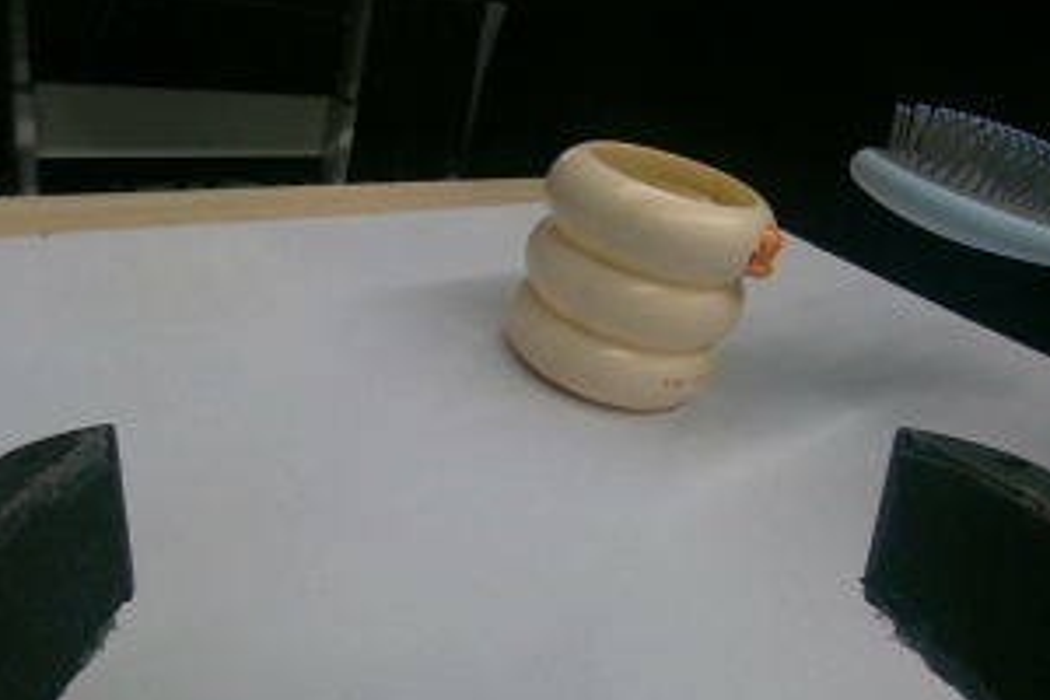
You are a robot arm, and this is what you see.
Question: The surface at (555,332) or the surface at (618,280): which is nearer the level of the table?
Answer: The surface at (555,332)

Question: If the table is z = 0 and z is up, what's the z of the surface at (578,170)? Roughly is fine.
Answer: Around 95 mm

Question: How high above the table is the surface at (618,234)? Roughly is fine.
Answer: Around 81 mm

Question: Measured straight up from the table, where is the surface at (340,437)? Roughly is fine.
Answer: Around 0 mm

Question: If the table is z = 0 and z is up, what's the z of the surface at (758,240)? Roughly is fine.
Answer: Around 91 mm

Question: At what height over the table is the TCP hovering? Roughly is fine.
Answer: Around 112 mm

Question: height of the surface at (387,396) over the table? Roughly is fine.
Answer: Around 0 mm

